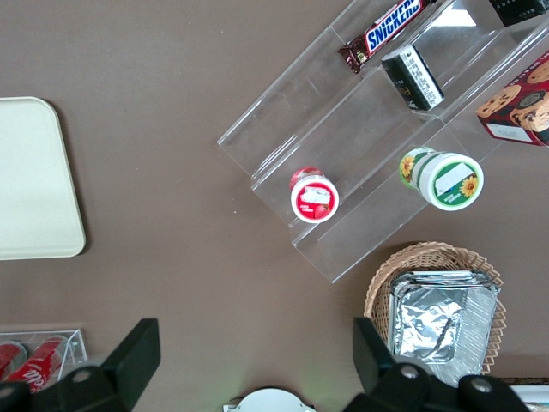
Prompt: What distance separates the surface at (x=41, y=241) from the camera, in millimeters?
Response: 573 millimeters

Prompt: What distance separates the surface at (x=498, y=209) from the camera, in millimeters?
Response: 565 millimeters

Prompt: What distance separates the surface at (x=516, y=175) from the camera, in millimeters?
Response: 549 millimeters

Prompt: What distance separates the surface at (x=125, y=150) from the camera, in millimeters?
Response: 532 millimeters

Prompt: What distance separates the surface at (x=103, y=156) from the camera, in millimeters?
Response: 534 millimeters

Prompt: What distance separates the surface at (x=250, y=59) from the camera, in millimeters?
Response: 495 millimeters

